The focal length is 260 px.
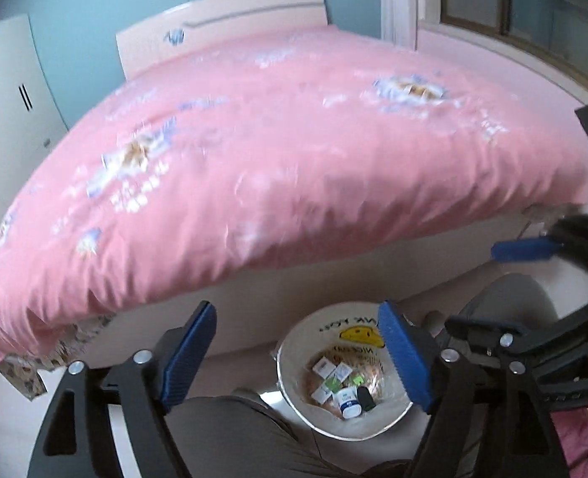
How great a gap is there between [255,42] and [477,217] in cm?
163.6

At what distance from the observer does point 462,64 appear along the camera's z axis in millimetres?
1162

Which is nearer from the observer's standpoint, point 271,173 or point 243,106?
point 271,173

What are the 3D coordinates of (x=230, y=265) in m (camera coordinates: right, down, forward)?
(-0.064, 0.027, 0.251)

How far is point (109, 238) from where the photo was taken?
26.1cm

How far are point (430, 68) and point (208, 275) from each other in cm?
82.1

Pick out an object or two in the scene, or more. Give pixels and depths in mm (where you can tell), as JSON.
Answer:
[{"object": "window", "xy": [548, 6]}, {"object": "blue label", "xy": [349, 404], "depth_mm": 496}, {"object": "pink quilt", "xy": [280, 157], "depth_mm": 273}, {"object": "white trash bin", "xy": [297, 400]}]

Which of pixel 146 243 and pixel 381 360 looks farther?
pixel 381 360

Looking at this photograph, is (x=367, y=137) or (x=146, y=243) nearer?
(x=146, y=243)

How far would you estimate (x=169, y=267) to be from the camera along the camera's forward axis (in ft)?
0.806

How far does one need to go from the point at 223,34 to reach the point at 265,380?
90.58 inches

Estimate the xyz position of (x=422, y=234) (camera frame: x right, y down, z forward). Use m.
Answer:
(0.169, -0.005, 0.308)

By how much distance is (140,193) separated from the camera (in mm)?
294

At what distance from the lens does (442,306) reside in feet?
2.202

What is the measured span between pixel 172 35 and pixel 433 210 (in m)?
2.291

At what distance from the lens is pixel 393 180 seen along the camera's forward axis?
0.262 metres

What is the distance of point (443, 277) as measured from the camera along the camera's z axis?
27.16 inches

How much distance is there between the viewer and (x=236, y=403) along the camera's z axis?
281 millimetres
